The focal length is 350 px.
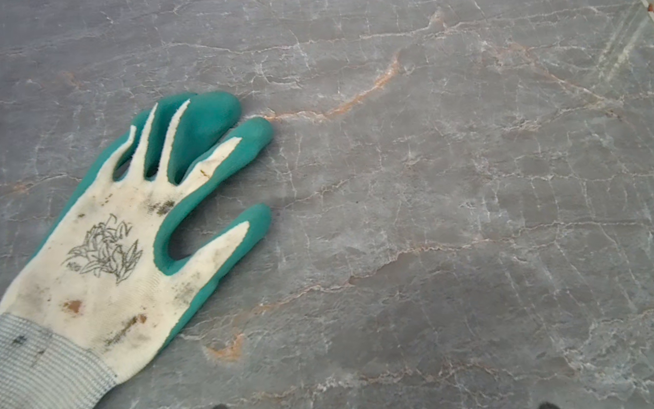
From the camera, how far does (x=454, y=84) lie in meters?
0.253

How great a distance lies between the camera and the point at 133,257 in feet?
0.649

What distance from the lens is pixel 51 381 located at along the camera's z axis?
175 mm

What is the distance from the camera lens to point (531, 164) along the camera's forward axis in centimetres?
20.8

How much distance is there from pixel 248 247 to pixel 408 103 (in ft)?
0.480

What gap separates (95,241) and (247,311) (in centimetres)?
9.1

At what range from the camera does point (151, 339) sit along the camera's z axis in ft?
0.582

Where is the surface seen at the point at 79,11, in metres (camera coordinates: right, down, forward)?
(-0.215, -0.158, 0.362)

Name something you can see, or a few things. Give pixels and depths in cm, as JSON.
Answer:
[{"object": "green-and-white glove", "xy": [112, 250], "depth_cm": 20.2}]

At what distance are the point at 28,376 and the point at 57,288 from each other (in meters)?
0.040

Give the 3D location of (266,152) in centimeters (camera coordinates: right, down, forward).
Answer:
(-3.7, -3.1, 24.3)

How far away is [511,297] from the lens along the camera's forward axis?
0.169m

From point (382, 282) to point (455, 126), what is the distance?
118 millimetres

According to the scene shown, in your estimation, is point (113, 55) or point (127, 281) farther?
point (113, 55)

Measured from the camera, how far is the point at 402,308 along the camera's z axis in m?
0.176

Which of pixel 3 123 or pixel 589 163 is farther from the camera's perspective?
pixel 3 123

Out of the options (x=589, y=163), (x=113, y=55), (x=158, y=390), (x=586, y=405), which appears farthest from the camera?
(x=113, y=55)

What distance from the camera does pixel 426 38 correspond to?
0.934 feet
